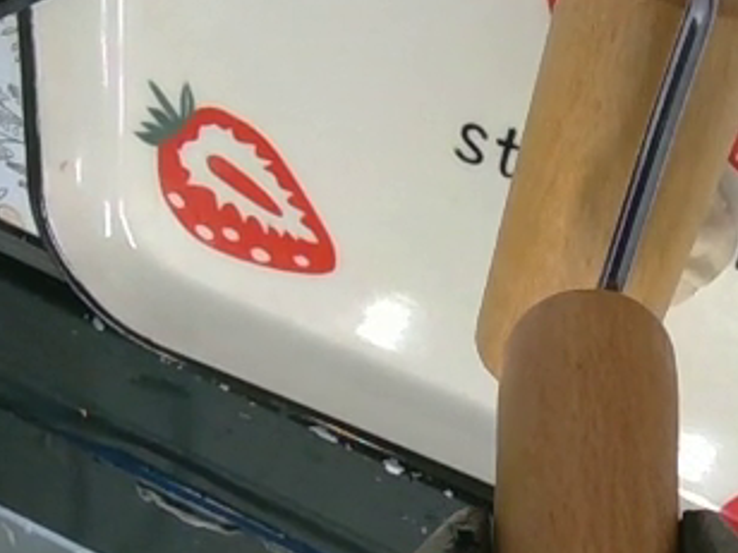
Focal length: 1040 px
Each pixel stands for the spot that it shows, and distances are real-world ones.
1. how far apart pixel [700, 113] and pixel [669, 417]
6.2 centimetres
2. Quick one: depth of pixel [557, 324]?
15.6 centimetres
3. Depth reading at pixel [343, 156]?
29.8 centimetres
